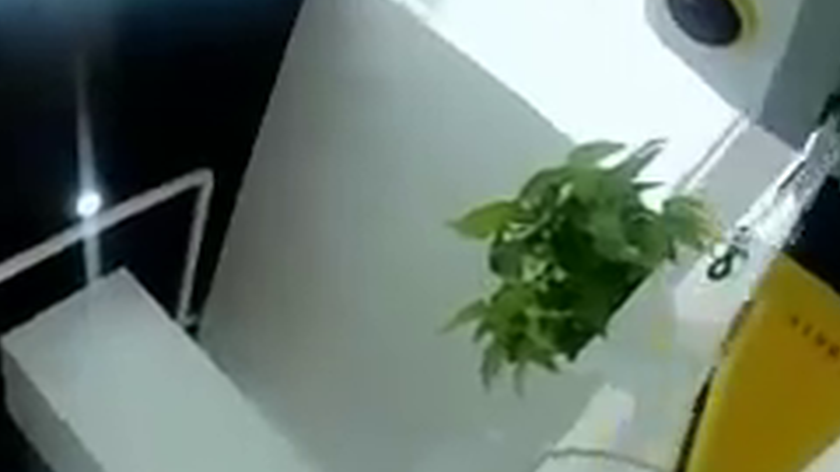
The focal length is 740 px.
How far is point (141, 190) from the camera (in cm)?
332.8
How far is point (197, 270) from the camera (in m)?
4.145
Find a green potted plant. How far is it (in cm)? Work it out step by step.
Pixel: (572, 246)
Edge pixels: (522, 183), (612, 317)
Span in the image = √((612 − 522)² + (317 − 183)²) = 161 px
Actual span ≈ 20.9 cm
Distance = focal length × actual span / span in the image = 740 × 20.9 / 161 = 96.1 cm
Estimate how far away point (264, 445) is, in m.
3.091
